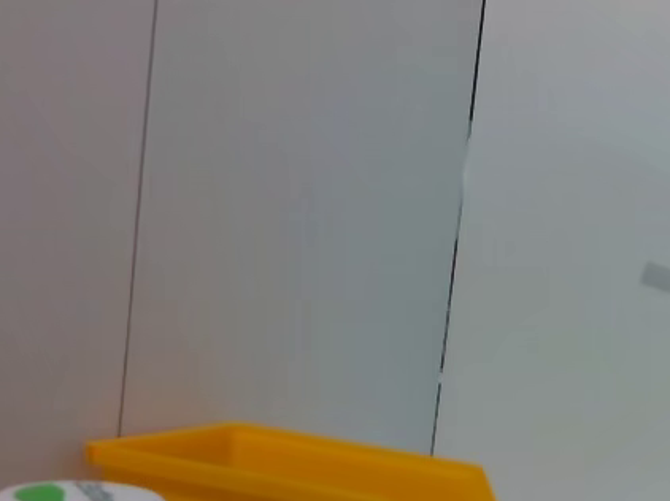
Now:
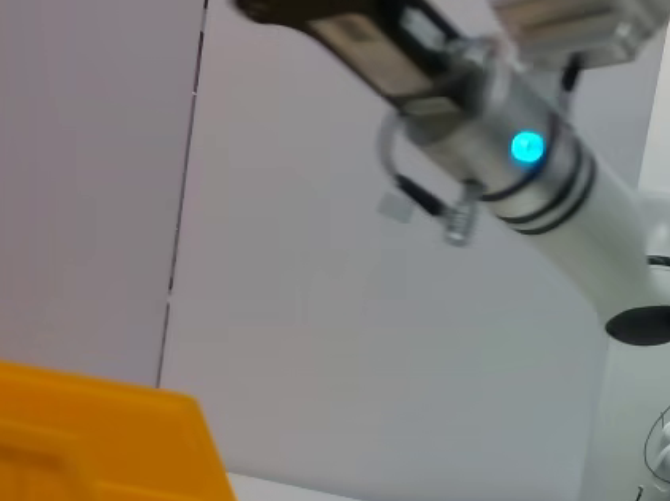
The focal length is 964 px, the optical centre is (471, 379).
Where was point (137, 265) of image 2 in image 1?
[414, 345]
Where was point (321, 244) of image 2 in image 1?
[584, 316]
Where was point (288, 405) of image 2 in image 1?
[554, 474]
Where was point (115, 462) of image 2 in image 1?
out of view
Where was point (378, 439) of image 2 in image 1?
out of view
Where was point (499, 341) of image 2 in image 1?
out of view
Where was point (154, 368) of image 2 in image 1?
[429, 441]
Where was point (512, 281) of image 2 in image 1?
out of view
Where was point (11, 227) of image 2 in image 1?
[306, 316]
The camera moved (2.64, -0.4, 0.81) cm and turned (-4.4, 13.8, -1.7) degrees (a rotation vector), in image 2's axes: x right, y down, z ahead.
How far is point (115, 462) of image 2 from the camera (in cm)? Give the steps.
Same point in image 1: out of view, so can't triangulate
Depth ≈ 58.4 cm
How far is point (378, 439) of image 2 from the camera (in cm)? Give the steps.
Same point in image 1: out of view, so can't triangulate
Depth ≈ 87.8 cm
